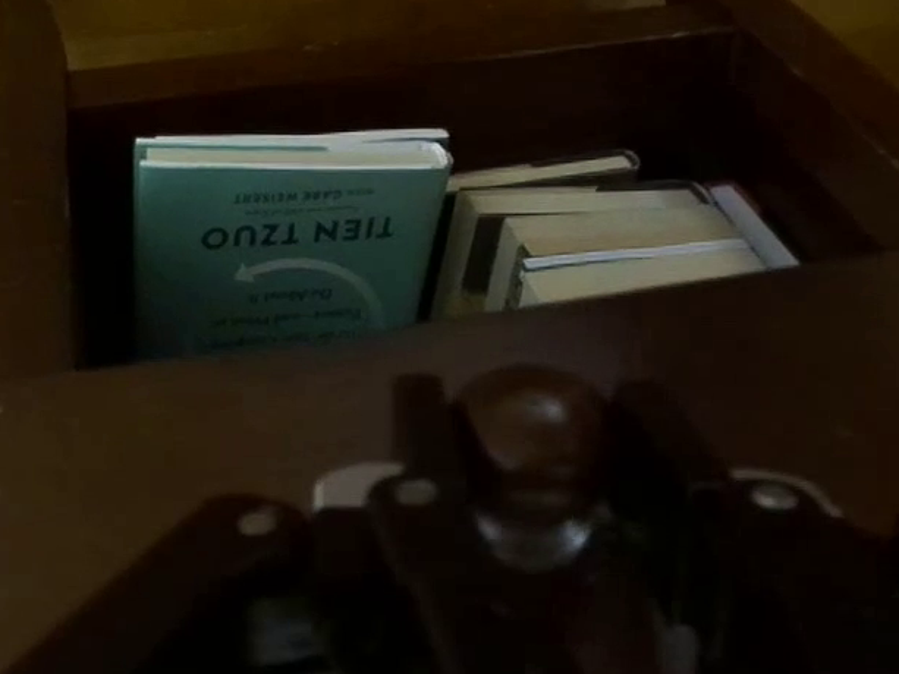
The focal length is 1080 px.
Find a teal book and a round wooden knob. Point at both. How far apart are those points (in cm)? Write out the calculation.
Teal book: at (285, 221), depth ≈ 56.0 cm
Round wooden knob: at (531, 412), depth ≈ 16.4 cm
Difference across the image ≈ 7.9 cm
Depth difference = 56.0 - 16.4 = 39.6 cm
Straight-line distance = √(difference across the image² + depth difference²) = √(7.9² + 39.6²) = 40.4 cm
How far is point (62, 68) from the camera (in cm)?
58.5
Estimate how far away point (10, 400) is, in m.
0.197
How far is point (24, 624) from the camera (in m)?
0.164
